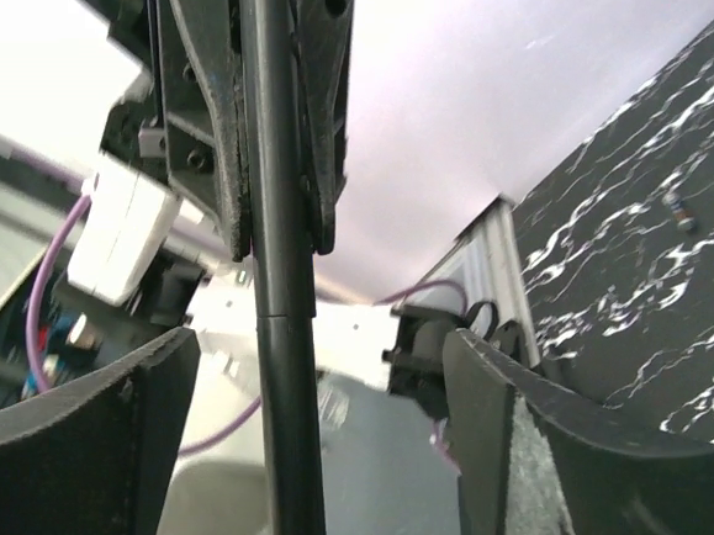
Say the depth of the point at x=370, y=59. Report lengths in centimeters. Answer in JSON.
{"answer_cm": 63.7}
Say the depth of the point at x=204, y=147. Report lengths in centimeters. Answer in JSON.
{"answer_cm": 19.2}
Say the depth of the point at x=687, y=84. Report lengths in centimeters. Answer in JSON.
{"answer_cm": 54.3}
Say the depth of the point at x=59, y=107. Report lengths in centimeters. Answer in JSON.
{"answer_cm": 70.6}
